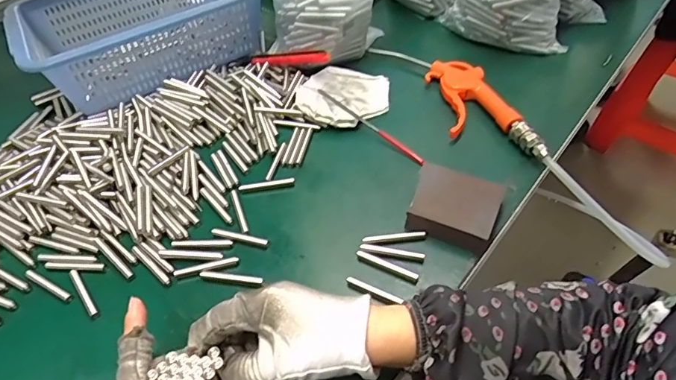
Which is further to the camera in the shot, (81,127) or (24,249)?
(81,127)

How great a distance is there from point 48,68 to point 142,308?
0.338 metres

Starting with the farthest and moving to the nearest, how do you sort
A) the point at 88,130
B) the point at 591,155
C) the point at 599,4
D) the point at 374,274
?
the point at 591,155
the point at 599,4
the point at 88,130
the point at 374,274

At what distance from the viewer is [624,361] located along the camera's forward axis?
28.1 cm

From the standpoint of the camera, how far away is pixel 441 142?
0.527 metres

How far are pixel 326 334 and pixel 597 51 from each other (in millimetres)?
584

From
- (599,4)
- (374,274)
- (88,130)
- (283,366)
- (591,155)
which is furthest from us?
(591,155)

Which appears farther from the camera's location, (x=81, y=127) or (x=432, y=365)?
(x=81, y=127)

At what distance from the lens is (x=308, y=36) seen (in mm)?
586

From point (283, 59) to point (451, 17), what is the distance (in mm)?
263

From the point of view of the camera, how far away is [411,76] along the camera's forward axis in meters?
0.605

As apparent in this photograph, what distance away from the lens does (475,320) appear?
0.296 meters

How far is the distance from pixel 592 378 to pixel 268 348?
207mm

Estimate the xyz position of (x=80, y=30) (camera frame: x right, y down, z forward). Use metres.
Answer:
(-0.384, -0.238, 0.661)

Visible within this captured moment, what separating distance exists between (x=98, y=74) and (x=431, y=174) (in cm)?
46.1

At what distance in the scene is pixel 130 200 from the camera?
0.450m

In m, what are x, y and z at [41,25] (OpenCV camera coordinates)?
(-0.419, -0.232, 0.625)

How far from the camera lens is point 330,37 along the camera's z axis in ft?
1.904

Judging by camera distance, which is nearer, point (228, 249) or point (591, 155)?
point (228, 249)

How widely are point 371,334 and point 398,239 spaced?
0.150 m

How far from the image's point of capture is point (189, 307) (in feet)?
1.299

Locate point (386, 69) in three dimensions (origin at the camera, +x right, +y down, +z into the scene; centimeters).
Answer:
(6.6, -16.4, 61.6)

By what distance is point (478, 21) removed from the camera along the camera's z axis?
0.617 m
